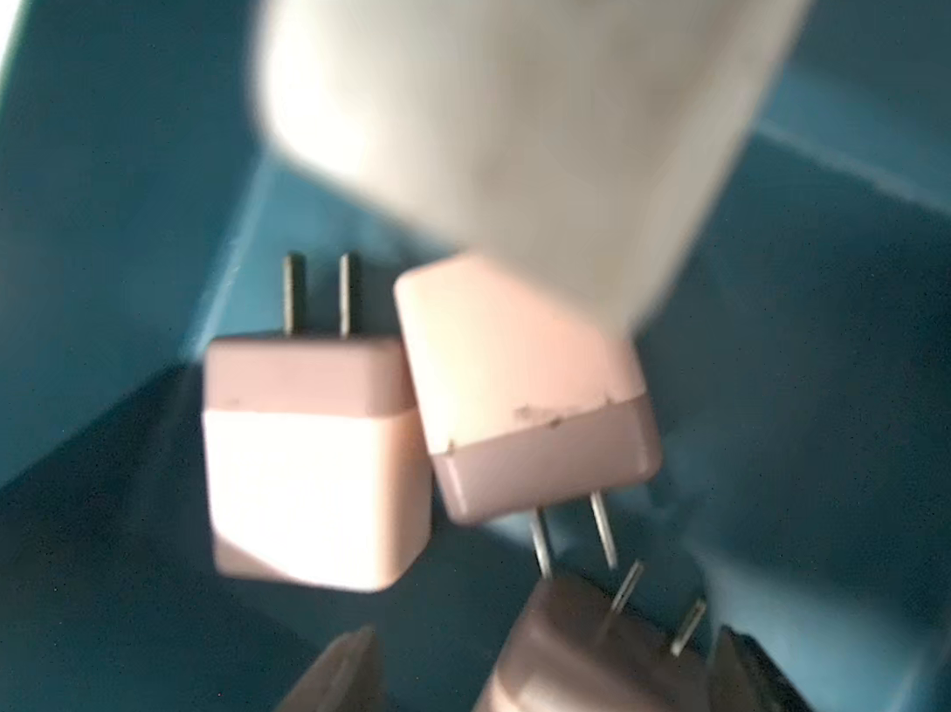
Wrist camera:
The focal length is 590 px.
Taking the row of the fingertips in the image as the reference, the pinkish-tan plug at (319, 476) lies above it.
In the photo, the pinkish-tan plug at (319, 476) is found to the left of the gripper.
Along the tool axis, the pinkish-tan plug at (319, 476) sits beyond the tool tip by 2 cm.
